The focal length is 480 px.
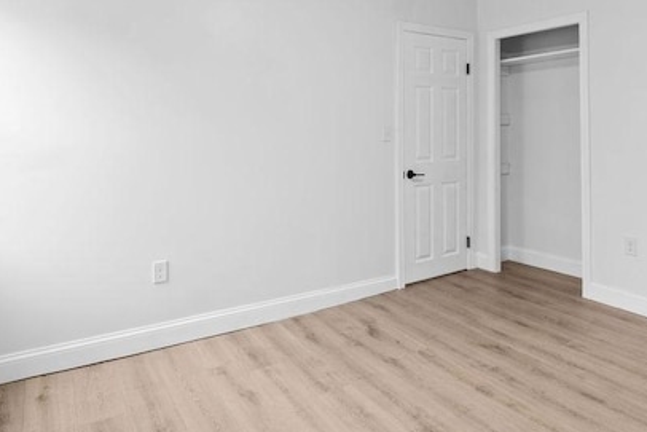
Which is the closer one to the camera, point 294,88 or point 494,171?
point 294,88

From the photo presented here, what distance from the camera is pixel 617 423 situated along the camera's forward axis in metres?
2.18

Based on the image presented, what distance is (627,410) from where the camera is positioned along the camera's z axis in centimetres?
227

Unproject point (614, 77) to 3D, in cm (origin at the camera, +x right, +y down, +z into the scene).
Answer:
(210, -100, 334)

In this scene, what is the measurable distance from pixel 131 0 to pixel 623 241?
3.65 m

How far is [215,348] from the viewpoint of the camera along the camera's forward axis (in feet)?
10.0

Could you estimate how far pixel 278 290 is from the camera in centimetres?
349

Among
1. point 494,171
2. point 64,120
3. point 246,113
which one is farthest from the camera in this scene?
point 494,171

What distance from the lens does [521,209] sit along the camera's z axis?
15.5 ft

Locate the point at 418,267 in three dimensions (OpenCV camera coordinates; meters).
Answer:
(0.81, 0.42, 4.16)

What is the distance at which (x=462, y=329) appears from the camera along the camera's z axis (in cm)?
323

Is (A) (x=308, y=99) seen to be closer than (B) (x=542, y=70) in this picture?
Yes

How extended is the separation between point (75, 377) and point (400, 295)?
2.28 meters

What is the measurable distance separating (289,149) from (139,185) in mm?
1029

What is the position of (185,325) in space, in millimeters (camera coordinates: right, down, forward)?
(-855, 674, 3124)

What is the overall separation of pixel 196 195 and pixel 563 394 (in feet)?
7.62

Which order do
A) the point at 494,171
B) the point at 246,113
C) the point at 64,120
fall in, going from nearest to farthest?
the point at 64,120 → the point at 246,113 → the point at 494,171

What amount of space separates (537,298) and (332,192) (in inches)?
70.4

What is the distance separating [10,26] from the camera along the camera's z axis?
2473 millimetres

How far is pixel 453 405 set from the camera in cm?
235

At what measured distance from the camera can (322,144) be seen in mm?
3545

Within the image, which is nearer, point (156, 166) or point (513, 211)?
point (156, 166)

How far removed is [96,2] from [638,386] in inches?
139
